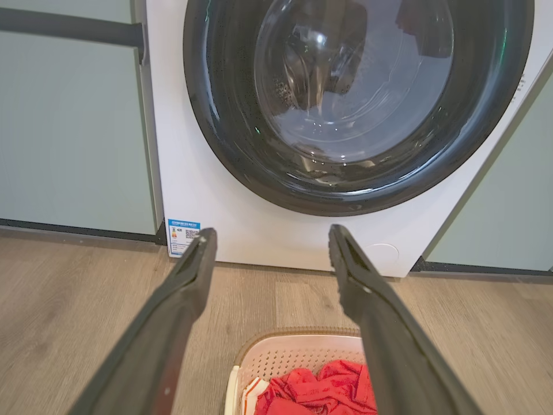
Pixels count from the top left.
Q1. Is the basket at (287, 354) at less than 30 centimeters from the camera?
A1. no

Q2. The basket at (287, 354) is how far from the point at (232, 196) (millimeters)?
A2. 297 millimeters

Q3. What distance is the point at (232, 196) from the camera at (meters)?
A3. 0.556 meters

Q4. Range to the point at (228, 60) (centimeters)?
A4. 39.3 centimeters

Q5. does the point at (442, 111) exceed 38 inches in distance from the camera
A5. no

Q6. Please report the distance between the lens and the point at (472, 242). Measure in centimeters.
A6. 68.7 centimeters

